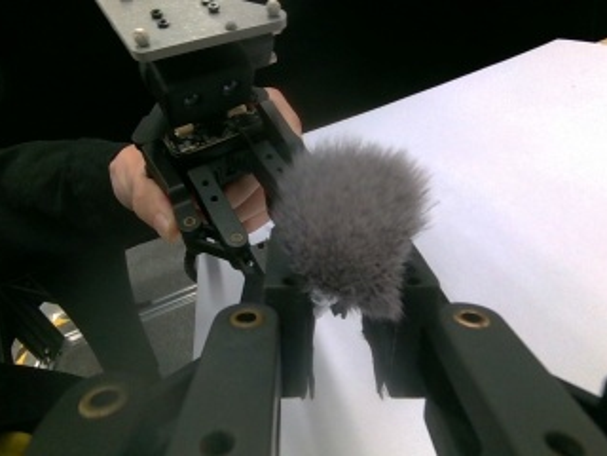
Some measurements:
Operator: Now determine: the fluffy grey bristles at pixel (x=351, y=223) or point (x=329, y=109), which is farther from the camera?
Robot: point (x=329, y=109)
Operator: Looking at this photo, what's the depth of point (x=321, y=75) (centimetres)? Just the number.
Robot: 81.2
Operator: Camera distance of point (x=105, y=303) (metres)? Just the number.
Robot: 0.442
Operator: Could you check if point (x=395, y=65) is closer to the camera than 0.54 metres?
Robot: no
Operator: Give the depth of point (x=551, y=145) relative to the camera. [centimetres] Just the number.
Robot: 35.0
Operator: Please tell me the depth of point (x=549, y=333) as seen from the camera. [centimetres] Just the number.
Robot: 21.5
